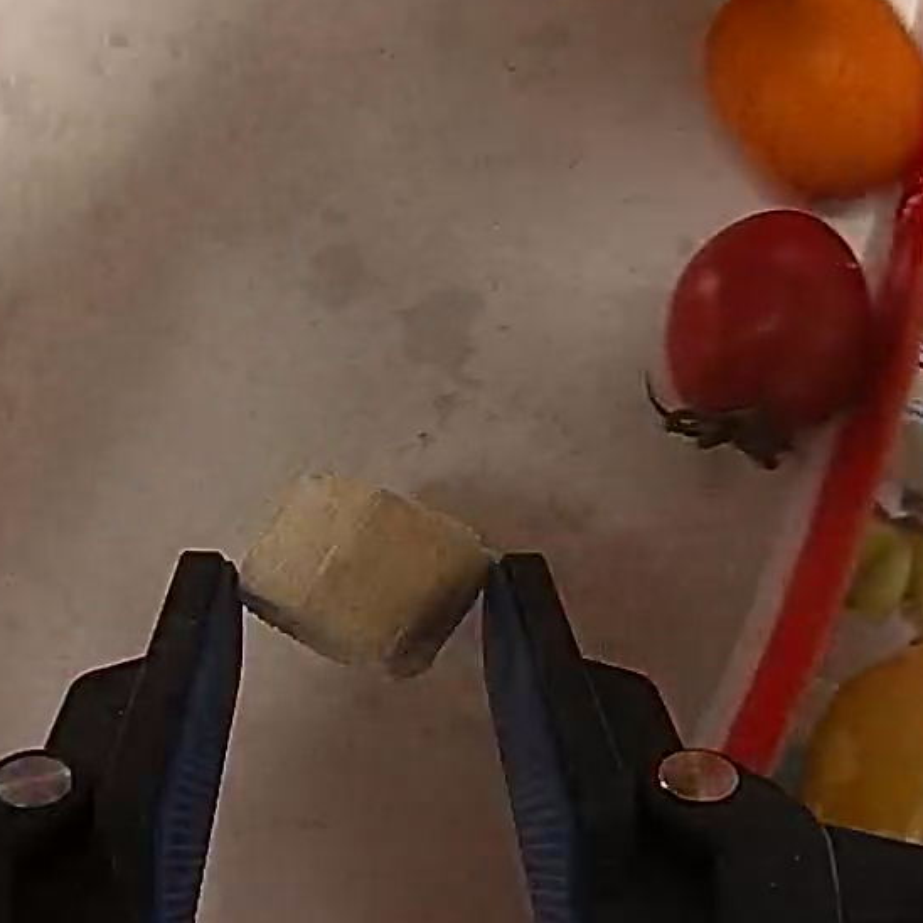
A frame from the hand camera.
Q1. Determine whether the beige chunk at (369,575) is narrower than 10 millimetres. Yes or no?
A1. no

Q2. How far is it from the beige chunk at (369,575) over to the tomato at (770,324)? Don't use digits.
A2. sixty-one millimetres

